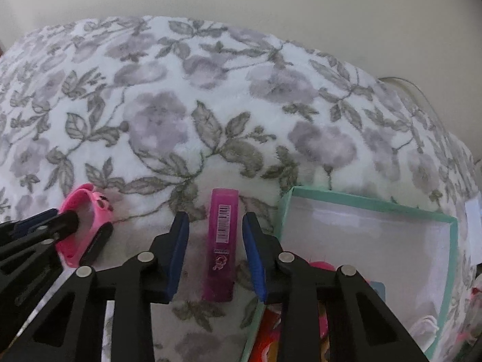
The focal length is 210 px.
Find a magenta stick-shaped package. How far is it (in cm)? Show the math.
Location: (223, 207)
Opposite edges: (207, 244), (236, 246)
Size in the image = sqrt((236 - 207)**2 + (246 - 244)**2) = 29 px
Actual size ~ 1.9 cm
Distance from the camera = focal length * actual size / size in the image = 210 * 1.9 / 29 = 13.8 cm
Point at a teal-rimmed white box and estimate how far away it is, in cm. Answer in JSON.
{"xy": [363, 203], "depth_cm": 12.4}
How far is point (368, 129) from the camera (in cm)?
17.9
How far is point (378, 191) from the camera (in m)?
0.15
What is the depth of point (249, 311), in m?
0.12
